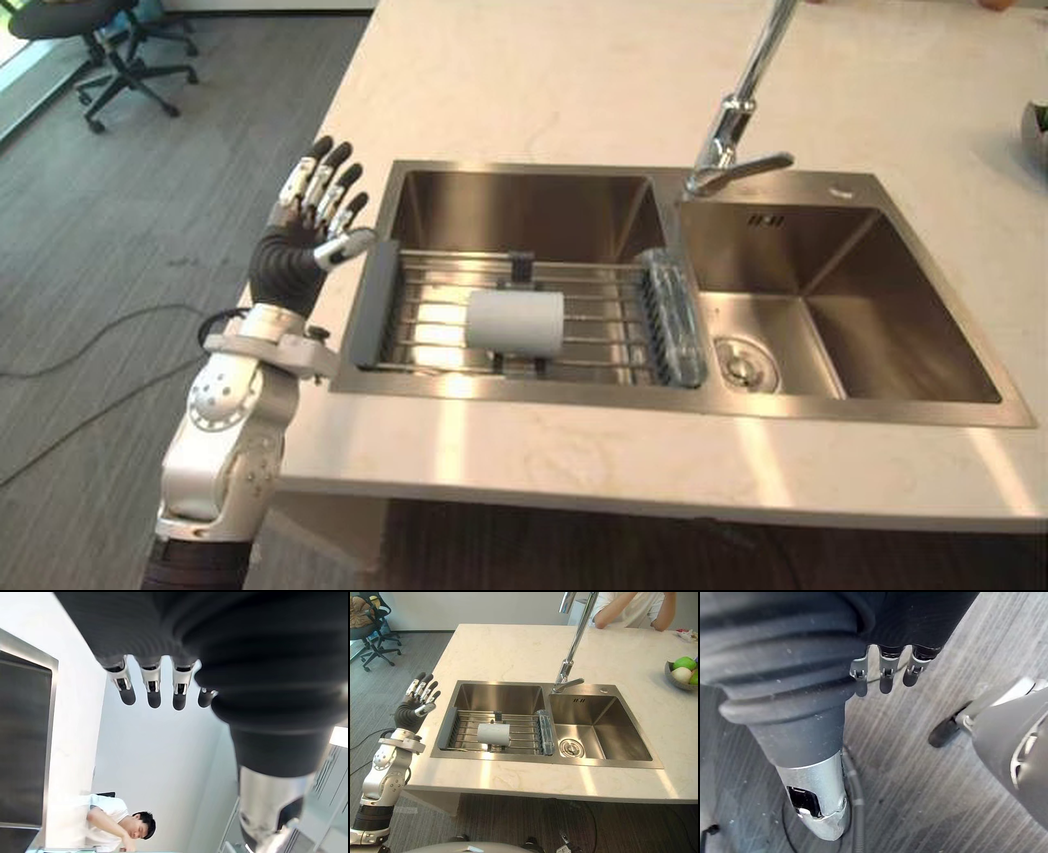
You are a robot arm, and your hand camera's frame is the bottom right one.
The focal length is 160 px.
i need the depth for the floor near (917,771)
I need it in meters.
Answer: The camera is 0.581 meters from the floor near (917,771).
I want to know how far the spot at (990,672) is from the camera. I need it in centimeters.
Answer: Around 50.1 centimeters.
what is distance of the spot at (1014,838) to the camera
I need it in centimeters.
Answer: Around 48.0 centimeters.
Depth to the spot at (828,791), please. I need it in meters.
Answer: Roughly 0.060 meters.
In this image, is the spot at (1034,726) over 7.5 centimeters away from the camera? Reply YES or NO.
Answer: YES.
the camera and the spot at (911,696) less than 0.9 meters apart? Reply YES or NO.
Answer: YES.
